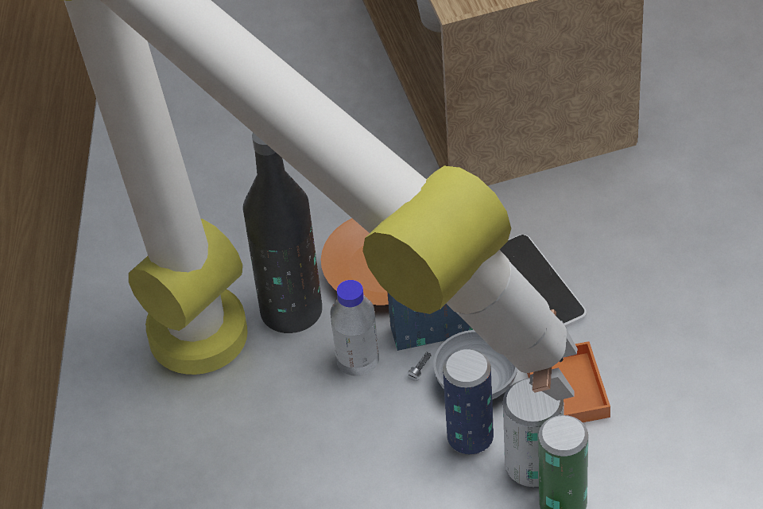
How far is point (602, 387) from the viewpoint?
2.416 m

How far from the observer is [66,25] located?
4.289 meters

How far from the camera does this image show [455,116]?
2554mm

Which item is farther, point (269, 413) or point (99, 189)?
point (99, 189)

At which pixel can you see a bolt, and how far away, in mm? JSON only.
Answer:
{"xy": [416, 370], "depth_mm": 2457}

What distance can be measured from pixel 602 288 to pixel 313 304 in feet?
1.146

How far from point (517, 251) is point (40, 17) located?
1994 mm

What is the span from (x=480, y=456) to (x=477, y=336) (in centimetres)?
15.4

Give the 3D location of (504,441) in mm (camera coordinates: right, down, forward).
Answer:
(136, 208, 2336)

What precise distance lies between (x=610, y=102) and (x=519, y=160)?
5.27 inches

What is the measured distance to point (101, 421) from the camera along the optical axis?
245.5 cm

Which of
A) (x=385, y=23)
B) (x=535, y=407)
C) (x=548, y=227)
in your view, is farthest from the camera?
(x=385, y=23)

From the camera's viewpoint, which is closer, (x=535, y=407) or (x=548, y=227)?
(x=535, y=407)

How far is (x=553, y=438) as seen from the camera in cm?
223.4

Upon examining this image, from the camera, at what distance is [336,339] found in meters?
2.440

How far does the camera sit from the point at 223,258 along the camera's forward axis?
2420 millimetres

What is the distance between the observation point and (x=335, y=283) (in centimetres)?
254.7

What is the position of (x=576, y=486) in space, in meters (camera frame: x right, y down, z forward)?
(0.211, 0.250, 2.272)
